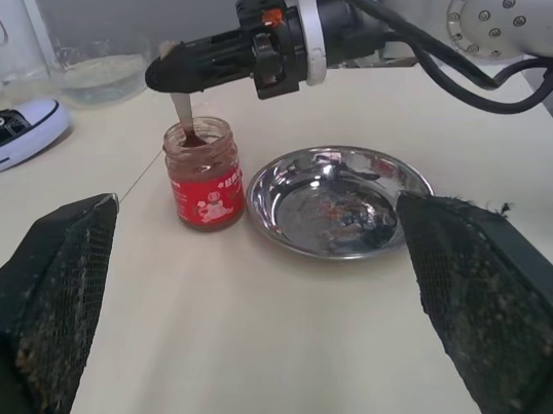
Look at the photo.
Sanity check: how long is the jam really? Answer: 3.4 inches
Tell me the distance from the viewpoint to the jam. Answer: 11.8 inches
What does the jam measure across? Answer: 2.1 inches
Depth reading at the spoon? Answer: 11.9 inches
